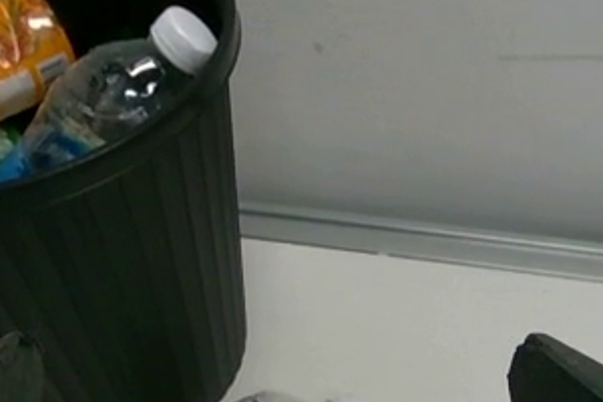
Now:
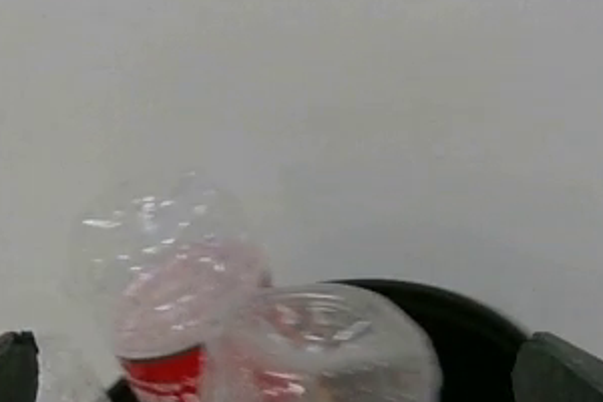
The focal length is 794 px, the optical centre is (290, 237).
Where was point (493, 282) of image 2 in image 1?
out of view
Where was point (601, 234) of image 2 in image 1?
out of view
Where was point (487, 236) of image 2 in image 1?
out of view
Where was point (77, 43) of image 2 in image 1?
out of view
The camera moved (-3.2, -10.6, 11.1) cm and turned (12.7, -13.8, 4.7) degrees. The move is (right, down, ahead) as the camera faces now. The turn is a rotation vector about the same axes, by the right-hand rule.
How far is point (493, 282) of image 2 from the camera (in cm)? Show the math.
In image 1: out of view, so can't triangulate
Depth by eye ≈ 46.6 cm
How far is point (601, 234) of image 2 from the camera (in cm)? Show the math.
In image 1: out of view, so can't triangulate
Depth by eye ≈ 42.0 cm
